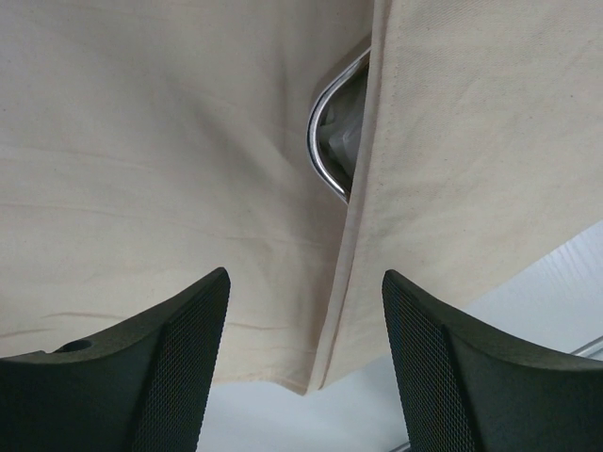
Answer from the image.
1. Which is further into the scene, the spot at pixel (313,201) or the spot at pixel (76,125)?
The spot at pixel (313,201) is further.
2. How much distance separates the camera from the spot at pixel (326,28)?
17.6 cm or so.
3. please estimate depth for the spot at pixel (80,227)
About 21.6 cm from the camera.
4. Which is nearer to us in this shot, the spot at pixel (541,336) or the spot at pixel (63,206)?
The closer one is the spot at pixel (63,206).
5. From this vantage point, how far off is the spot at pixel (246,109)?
19.2 cm, roughly.
